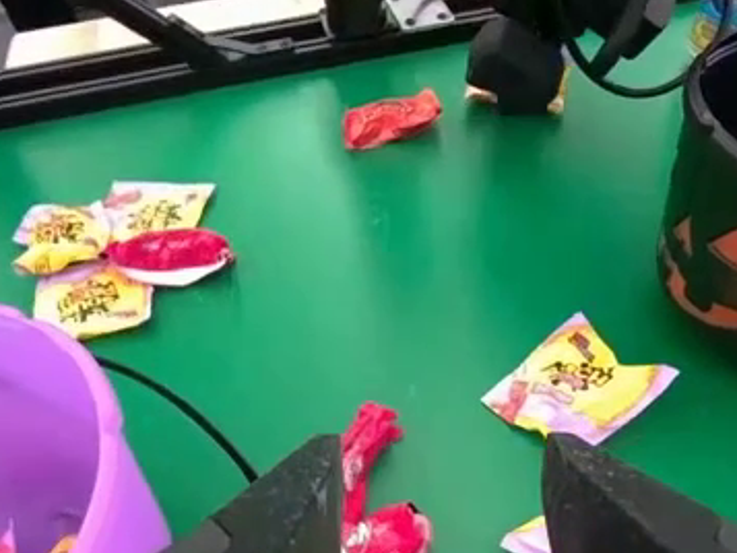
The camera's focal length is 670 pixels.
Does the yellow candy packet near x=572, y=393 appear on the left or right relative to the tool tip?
right
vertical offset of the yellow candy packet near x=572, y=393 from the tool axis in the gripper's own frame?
87 mm down
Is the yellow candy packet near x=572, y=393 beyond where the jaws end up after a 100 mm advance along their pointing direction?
Yes
